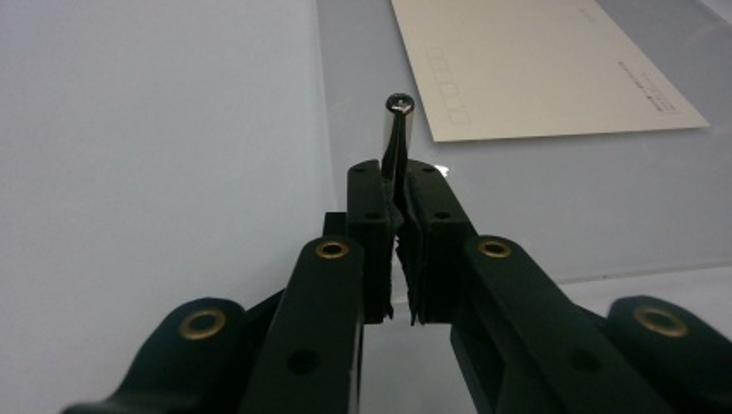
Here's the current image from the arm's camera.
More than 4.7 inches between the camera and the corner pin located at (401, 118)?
No.

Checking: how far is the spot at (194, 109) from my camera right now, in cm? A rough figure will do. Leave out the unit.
18

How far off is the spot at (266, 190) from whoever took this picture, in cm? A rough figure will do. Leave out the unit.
15

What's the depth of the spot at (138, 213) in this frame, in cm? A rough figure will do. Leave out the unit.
14

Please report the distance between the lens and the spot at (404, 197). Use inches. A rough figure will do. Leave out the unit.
4

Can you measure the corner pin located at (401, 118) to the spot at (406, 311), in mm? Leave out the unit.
58

